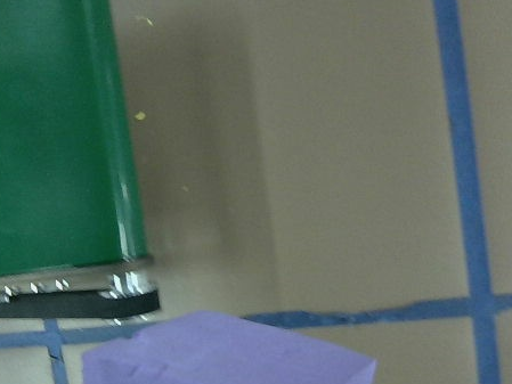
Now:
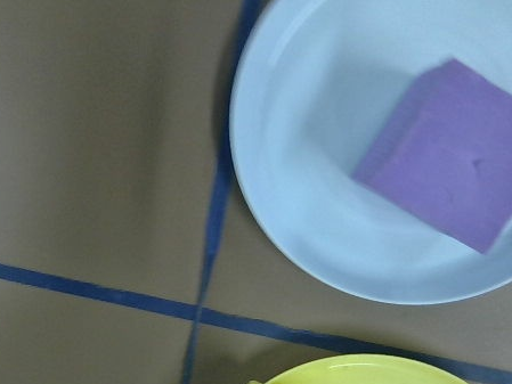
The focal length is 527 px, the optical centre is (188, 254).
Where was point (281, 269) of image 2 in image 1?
out of view
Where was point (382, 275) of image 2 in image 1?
out of view
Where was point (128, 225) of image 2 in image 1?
out of view
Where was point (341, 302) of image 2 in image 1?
out of view
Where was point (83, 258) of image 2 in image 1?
out of view
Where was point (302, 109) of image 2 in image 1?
out of view
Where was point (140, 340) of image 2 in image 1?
out of view
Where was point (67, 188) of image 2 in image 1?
out of view
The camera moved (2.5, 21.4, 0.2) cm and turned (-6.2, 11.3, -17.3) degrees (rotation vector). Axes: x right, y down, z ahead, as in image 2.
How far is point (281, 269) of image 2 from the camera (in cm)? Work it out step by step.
Same point in image 1: out of view, so can't triangulate
Depth by eye ≈ 31.4 cm
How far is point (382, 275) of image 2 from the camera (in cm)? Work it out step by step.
Same point in image 1: out of view, so can't triangulate
Depth by eye ≈ 29.9 cm
